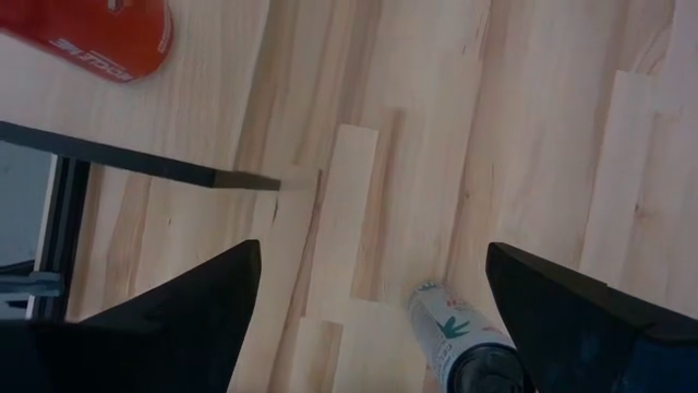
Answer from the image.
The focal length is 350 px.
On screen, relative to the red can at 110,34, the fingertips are lower.
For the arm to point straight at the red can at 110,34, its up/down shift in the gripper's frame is 7.3 cm up.
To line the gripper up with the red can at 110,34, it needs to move 12.9 cm left.
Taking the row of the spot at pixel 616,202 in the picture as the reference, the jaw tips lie below it.
